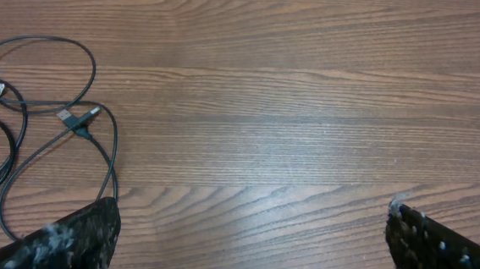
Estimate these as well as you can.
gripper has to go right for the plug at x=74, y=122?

no

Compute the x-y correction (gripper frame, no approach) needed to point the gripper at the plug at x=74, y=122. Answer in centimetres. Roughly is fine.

left: 22 cm, down: 8 cm

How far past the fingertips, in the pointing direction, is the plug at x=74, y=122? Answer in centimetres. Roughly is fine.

23 cm

